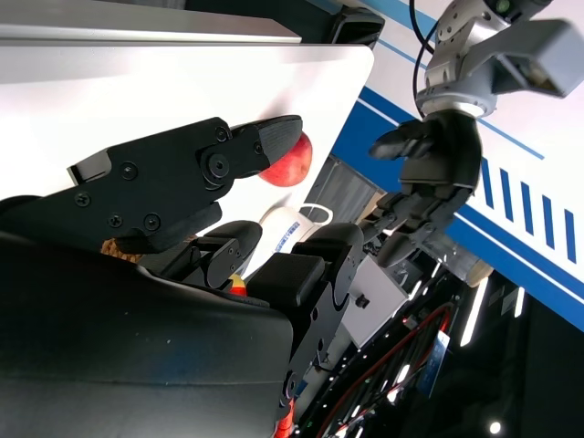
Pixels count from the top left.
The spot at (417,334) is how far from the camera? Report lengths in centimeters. 342.7cm.
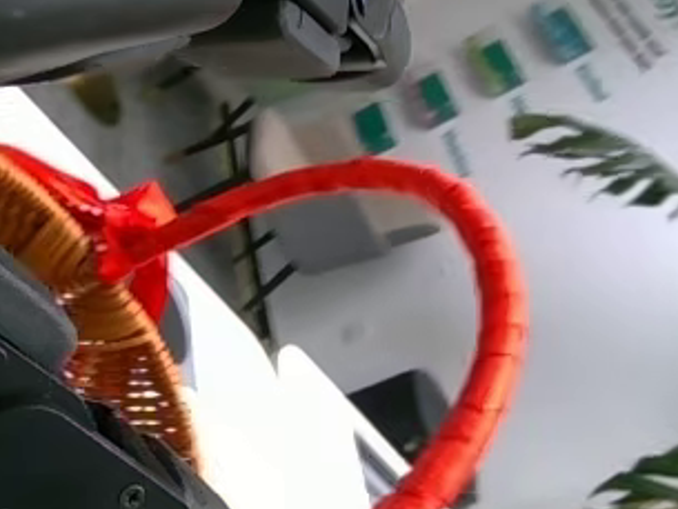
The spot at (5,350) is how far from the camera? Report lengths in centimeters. 9.2cm.
